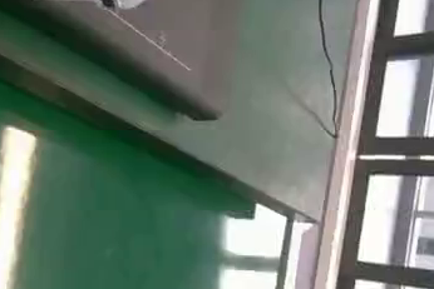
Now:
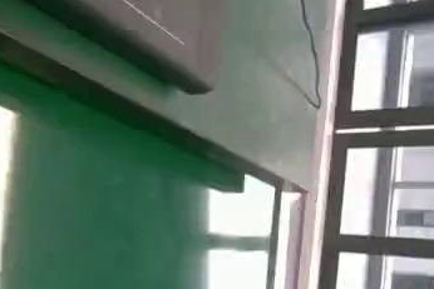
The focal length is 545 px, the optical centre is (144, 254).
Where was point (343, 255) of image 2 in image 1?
[359, 282]
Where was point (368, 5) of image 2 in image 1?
[398, 33]
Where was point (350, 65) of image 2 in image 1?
[377, 92]
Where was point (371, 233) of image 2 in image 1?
[390, 261]
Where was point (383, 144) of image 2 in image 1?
[407, 172]
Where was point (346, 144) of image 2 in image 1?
[369, 170]
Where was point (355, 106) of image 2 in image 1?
[380, 133]
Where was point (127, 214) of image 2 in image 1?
[133, 235]
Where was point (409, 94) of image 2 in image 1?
out of view
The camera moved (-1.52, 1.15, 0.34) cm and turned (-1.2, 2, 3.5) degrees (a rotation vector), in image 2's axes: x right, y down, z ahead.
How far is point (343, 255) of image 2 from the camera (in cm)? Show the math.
Same point in image 1: (359, 282)
Lens distortion: small
Without the rotation = (359, 282) rotated by (1.2, -2, -3.5) degrees = (338, 258)
Disparity in x = 338 - 343 = -5 px, too small to triangulate
Estimated depth ≈ 273.9 cm
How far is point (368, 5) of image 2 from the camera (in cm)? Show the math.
Same point in image 1: (398, 33)
Lens distortion: small
Without the rotation = (398, 33) rotated by (1.2, -2, -3.5) degrees = (363, 9)
Disparity in x = 363 - 368 = -5 px, too small to triangulate
Estimated depth ≈ 270.8 cm
